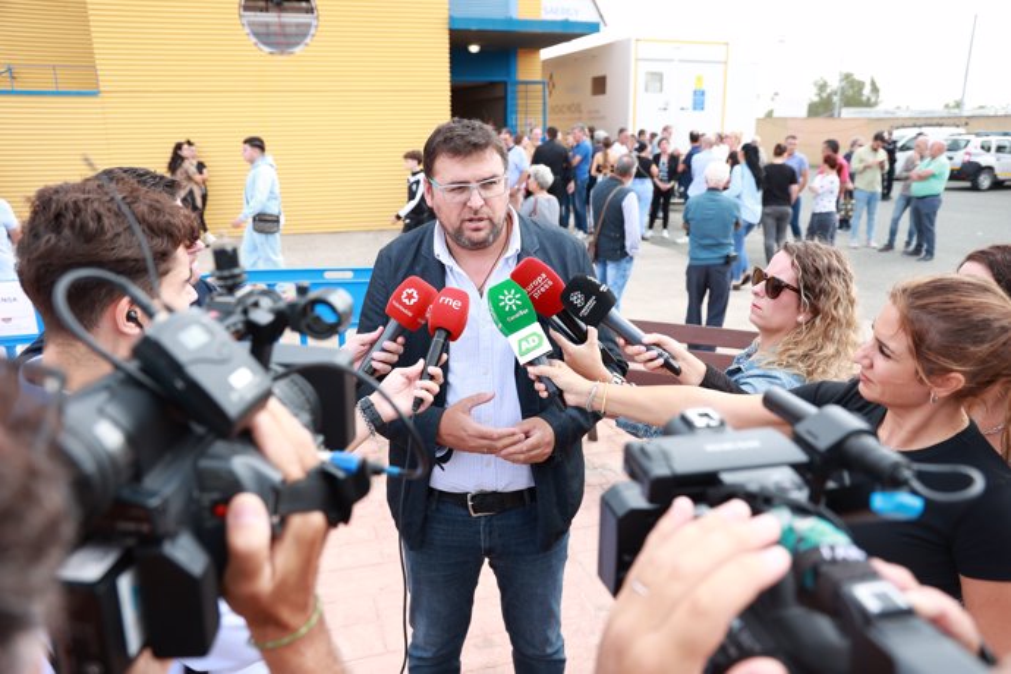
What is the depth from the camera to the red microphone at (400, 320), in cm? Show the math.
Edge pixels: (415, 276), (370, 374)
Physical span across the line of sight ≈ 36.1 cm
Apparent span = √((415 - 370)² + (374 - 276)²) = 108 px
Focal length ≈ 700 px
Depth = focal length × physical span / apparent span = 700 × 36.1 / 108 = 234.0 cm
